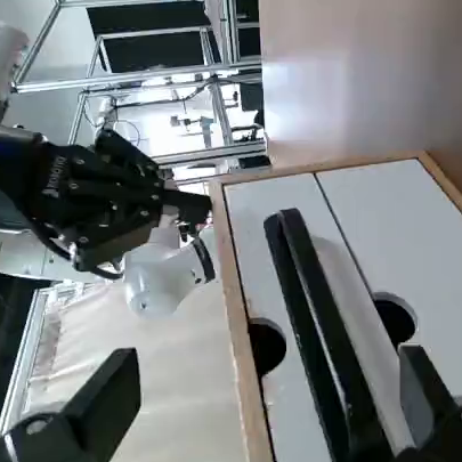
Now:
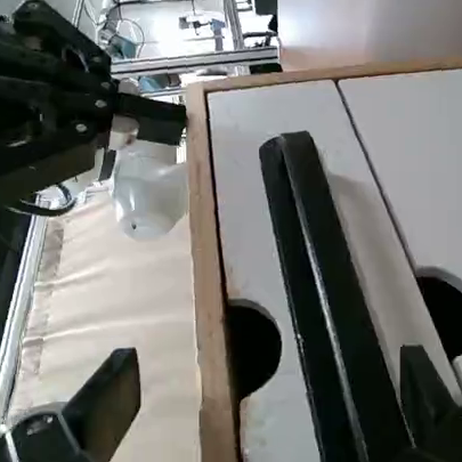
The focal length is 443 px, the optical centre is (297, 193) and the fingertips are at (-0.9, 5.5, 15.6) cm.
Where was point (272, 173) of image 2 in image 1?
[274, 238]
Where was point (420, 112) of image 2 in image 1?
[374, 192]
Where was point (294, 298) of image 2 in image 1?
[293, 312]
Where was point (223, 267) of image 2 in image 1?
[244, 299]
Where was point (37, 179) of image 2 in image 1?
[116, 249]
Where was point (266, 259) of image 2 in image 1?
[273, 292]
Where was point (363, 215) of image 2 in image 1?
[336, 262]
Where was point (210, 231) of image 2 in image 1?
[234, 277]
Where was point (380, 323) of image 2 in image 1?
[350, 329]
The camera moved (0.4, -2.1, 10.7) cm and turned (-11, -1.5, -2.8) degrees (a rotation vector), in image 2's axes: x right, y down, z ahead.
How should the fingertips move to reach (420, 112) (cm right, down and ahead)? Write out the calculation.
Same point in image 1: (374, 192)
Lens distortion: small
Corrected for the turn = (374, 192) rotated by (11, 1.5, 2.8) degrees = (390, 110)
Shift in x = 390 - 420 = -30 px
Pixels from centre = 390 - 297 = 93 px
Depth = (focal length · move right - pixels from centre · move ahead) / shift = (443 · 0.4 - 93 · 10.7) / (-30) = (177.2 - 995.1) / (-30) = -817.9 / (-30) = 27.3 cm
Right of the camera = (x - centre x) · depth / focal length = (420 - 297) · 27.3 / 443 = 7.6 cm
Down from the camera = (y - centre y) · depth / focal length = (112 - 193) · 27.3 / 443 = -5.0 cm
Offset = (right, down, depth) - fingertips = (7.6, -5.0, 27.3) - (-0.9, 5.5, 15.6) = (8.5, -10.5, 11.7) cm
Between the fingers? no
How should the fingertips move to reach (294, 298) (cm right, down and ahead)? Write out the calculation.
Same point in image 1: (293, 312)
Lens distortion: small
Corrected for the turn = (293, 312) rotated by (11, 1.5, 2.8) degrees = (301, 224)
Shift in y = 224 - 298 = -74 px
Pixels from centre = 224 - 193 = 31 px
Depth = (focal length · move down - pixels from centre · move ahead) / shift = (443 · (-2.1) - 31 · 10.7) / (-74) = (-930.3 - 331.7) / (-74) = -1262 / (-74) = 17.1 cm
Right of the camera = (x - centre x) · depth / focal length = (294 - 297) · 17.1 / 443 = -0.1 cm
Down from the camera = (y - centre y) · depth / focal length = (298 - 193) · 17.1 / 443 = 4.1 cm
Offset = (right, down, depth) - fingertips = (-0.1, 4.1, 17.1) - (-0.9, 5.5, 15.6) = (0.8, -1.4, 1.5) cm
Between the fingers? no
